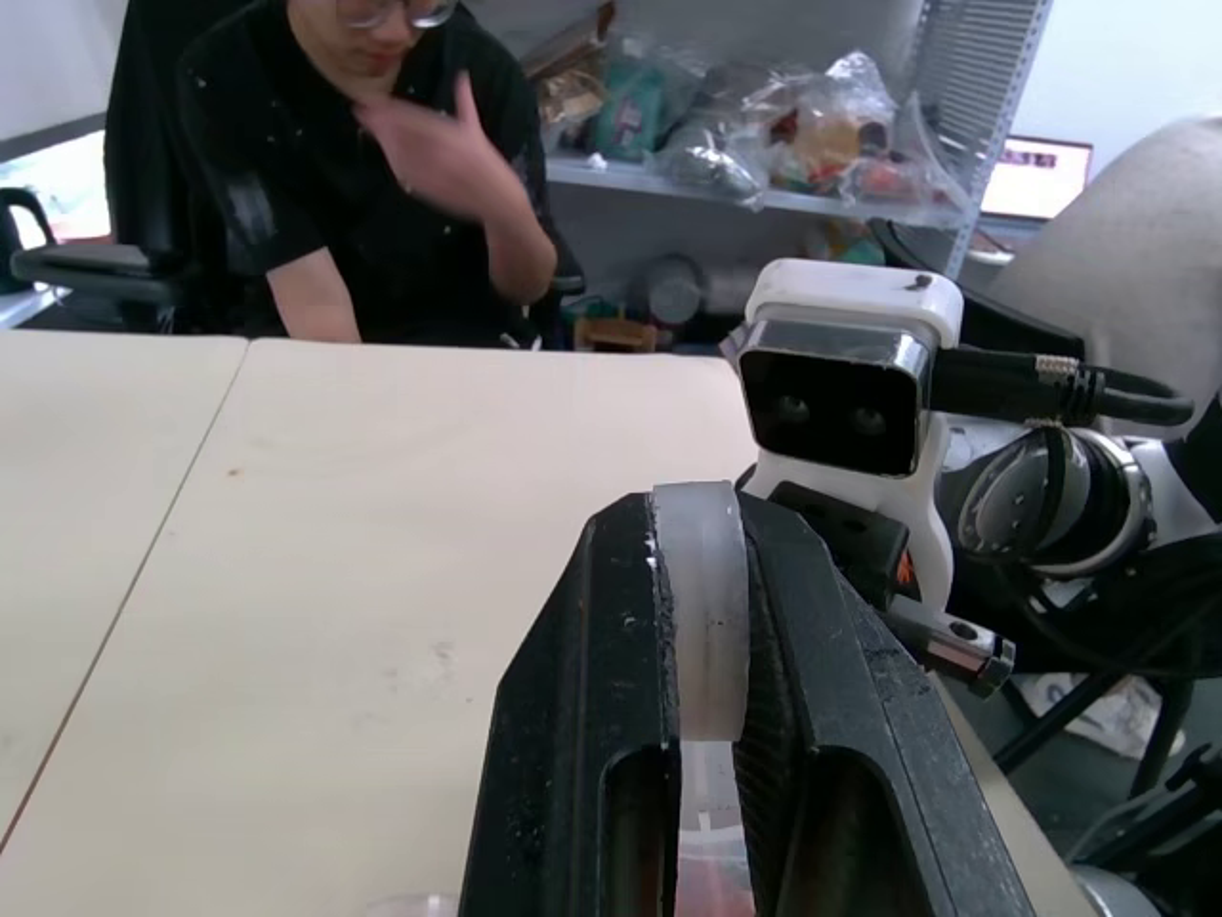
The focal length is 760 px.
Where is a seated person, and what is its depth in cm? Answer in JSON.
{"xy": [365, 172], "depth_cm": 83.4}
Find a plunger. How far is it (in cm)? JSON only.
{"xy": [701, 612], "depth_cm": 7.8}
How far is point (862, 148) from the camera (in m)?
1.42
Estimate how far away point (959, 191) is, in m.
1.45
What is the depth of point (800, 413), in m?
0.18
